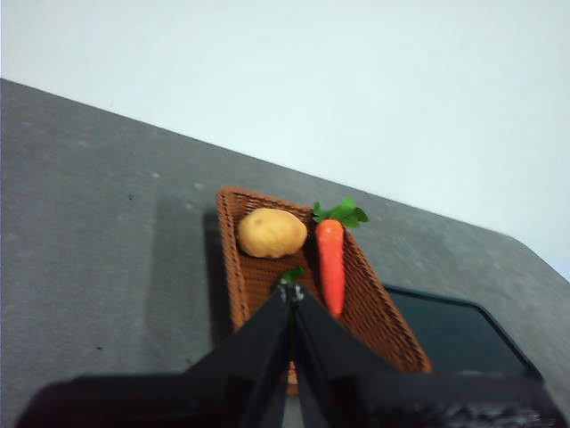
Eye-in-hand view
whats the distance gripper tips -> the basket seen at [268, 277]
Answer in cm.
35.7
